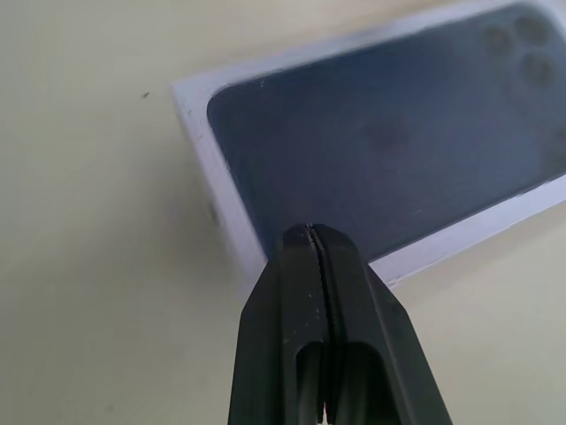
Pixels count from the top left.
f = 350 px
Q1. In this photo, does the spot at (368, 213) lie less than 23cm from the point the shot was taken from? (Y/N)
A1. Y

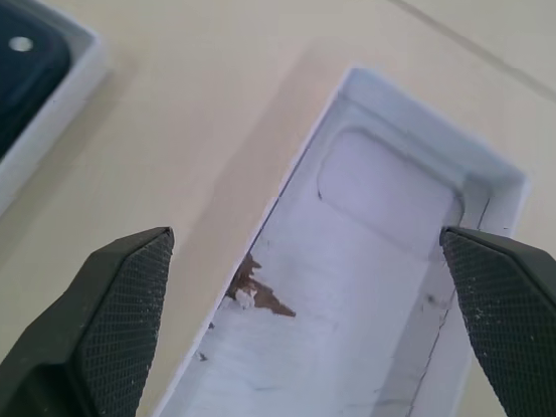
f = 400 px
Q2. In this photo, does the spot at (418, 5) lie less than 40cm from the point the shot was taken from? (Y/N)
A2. Y

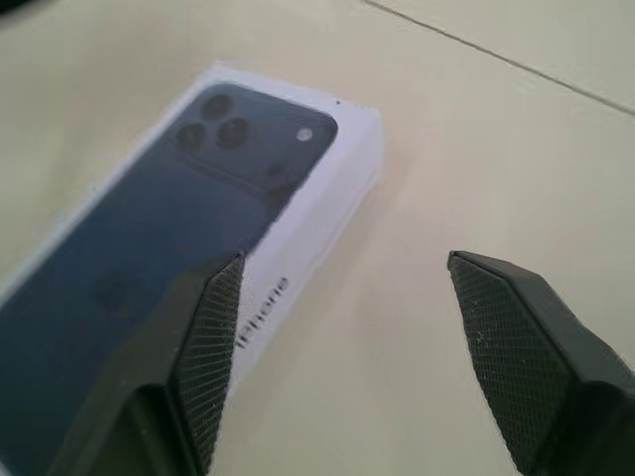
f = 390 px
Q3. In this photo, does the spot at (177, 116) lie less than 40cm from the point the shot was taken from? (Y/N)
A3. Y

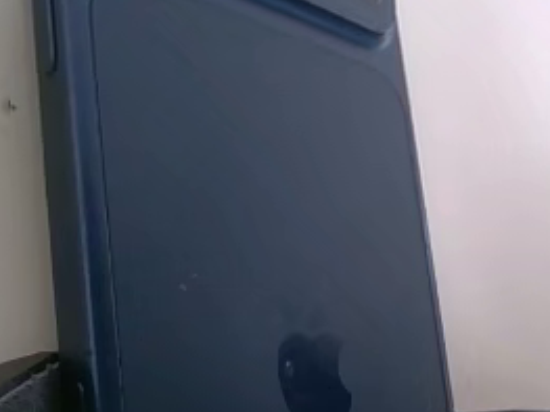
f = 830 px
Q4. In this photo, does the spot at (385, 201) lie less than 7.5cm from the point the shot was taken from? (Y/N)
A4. N

